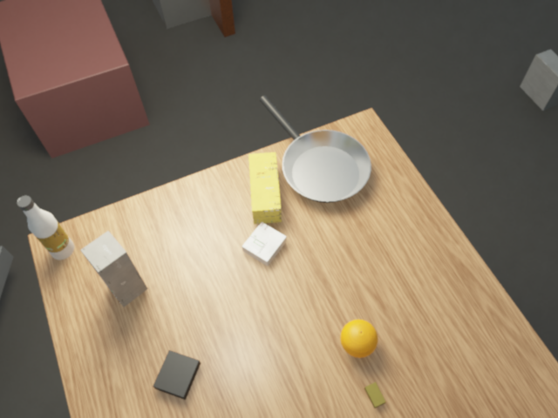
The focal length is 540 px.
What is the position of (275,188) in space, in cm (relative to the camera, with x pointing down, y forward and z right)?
(-5.3, 138.4, -0.8)

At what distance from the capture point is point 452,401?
1.16 metres

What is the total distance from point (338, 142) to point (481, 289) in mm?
550

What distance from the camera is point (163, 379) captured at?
1177 mm

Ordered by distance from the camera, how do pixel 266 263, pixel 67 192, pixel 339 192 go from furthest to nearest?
pixel 67 192
pixel 339 192
pixel 266 263

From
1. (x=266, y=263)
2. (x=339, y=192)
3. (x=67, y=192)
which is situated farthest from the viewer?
(x=67, y=192)

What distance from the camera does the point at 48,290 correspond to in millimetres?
1322

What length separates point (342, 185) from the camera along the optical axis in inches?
57.43

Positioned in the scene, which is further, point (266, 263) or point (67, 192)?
point (67, 192)

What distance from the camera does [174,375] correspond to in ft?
3.87

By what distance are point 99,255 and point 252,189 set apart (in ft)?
1.39

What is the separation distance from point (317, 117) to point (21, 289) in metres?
1.63

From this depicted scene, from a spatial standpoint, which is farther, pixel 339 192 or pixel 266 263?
pixel 339 192

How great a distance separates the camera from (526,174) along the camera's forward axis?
2.60 meters

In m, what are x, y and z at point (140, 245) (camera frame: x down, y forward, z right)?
(0.093, 1.382, -0.356)

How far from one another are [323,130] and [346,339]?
0.61 m

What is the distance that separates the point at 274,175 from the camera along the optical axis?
1405mm

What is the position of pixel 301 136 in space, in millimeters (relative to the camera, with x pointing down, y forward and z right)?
(-204, 1500, 63)

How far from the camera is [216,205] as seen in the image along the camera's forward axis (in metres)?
1.44

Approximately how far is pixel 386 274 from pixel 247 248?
35.2cm

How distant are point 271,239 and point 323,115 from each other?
63.01 inches

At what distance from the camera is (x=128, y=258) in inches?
45.98
